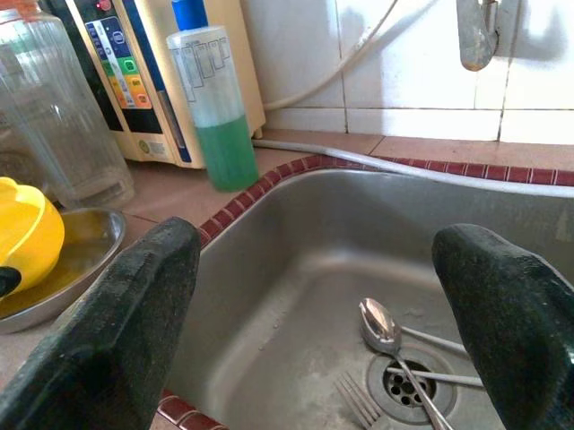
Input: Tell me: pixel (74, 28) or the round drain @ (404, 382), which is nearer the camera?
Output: round drain @ (404, 382)
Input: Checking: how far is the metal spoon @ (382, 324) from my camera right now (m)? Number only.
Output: 0.401
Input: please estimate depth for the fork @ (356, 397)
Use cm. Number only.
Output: 35.8
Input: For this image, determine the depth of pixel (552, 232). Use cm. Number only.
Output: 35.0
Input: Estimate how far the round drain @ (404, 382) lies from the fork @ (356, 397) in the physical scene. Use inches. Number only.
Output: 2.0
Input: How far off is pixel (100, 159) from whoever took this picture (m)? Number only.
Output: 0.412
